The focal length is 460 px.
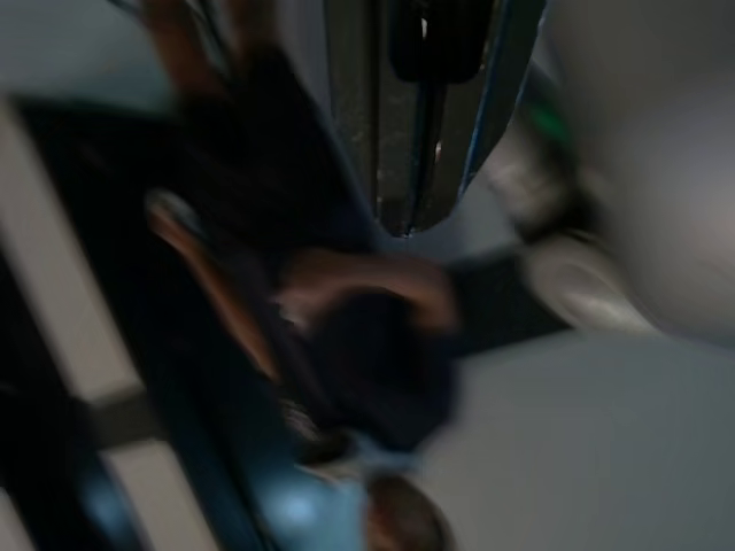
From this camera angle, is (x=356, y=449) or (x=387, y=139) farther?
(x=356, y=449)

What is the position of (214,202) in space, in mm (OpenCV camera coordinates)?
(-338, -173, 988)

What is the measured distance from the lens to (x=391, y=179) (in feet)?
0.279

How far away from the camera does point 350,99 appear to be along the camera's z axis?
7.3 cm

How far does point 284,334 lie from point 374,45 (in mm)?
885

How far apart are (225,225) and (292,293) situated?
25.5 centimetres

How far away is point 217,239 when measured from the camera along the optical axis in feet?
3.230

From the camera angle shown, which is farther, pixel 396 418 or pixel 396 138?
pixel 396 418

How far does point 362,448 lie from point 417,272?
1.139 feet

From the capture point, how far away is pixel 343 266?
821 millimetres

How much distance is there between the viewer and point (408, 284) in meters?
0.819

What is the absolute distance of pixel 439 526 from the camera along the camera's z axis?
0.861 metres

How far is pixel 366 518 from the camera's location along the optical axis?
843 millimetres

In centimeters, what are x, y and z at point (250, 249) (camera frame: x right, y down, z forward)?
(-24.6, -6.7, 94.6)

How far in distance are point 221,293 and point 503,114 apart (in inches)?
38.98

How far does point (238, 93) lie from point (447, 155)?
3.308 feet

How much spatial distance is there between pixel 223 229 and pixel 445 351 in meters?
0.534

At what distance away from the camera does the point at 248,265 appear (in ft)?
3.109

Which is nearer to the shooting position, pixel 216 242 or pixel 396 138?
pixel 396 138

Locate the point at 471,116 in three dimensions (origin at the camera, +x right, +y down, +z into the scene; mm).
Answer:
(16, -26, 71)

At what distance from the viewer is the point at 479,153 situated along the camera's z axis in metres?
0.077
